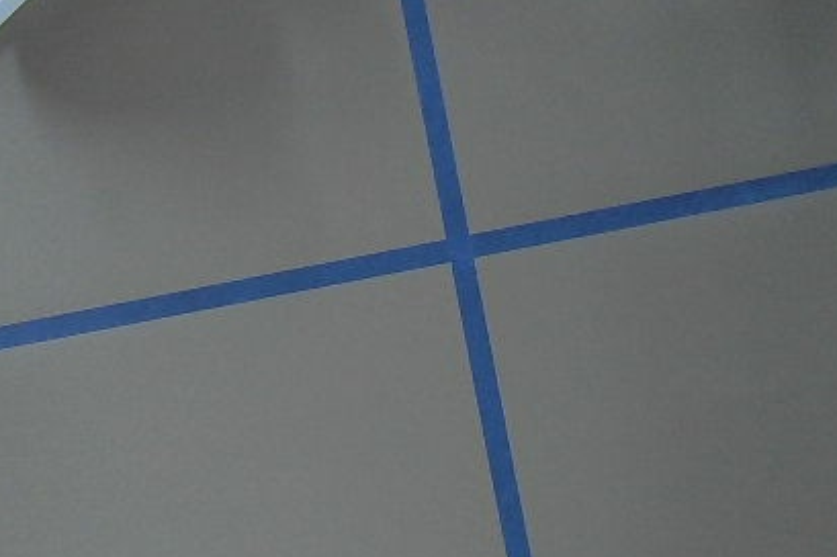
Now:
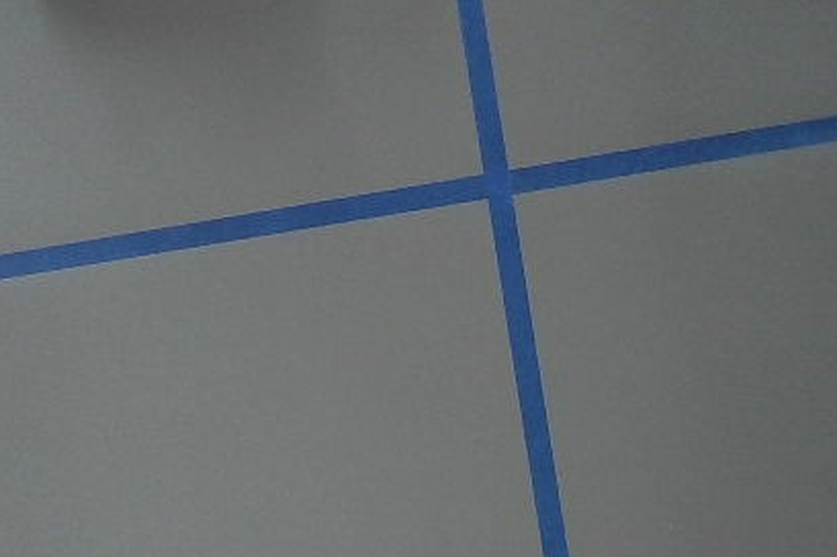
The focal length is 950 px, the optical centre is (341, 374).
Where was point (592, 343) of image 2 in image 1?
[554, 396]
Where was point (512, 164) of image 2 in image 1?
[473, 229]
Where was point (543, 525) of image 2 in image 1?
out of view
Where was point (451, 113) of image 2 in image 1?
[413, 183]
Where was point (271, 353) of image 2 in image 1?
[249, 414]
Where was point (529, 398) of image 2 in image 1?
[496, 450]
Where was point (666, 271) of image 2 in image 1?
[622, 326]
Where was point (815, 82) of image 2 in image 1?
[756, 144]
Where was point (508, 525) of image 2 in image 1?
out of view
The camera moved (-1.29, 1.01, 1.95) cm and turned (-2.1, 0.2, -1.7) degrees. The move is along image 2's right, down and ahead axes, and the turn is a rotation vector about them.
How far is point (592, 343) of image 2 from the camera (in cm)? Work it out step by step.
Same point in image 1: (554, 396)
Lens distortion: small
Without the rotation = (554, 396) rotated by (2.1, -0.2, 1.7) degrees = (550, 367)
Disparity in x = 550 - 592 = -42 px
Pixels from centre = 550 - 341 = 209 px
Depth = (focal length × move right - pixels from centre × move ahead) / disparity = (950 × (-1.29) - 209 × 1.95) / (-42) = (-1225.5 - 407.55) / (-42) = -1633.05 / (-42) = 38.9 cm
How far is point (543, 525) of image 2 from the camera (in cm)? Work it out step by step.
Same point in image 1: out of view, so can't triangulate
Depth by eye ≈ 39.1 cm
